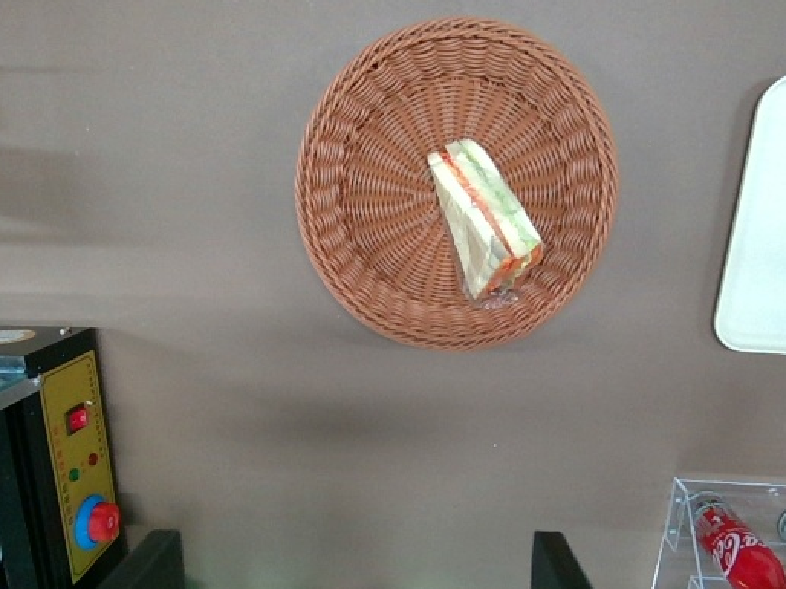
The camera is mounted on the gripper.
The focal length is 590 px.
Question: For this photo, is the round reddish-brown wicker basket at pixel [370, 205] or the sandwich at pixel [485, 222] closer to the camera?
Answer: the sandwich

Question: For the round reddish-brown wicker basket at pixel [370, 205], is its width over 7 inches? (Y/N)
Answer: Y

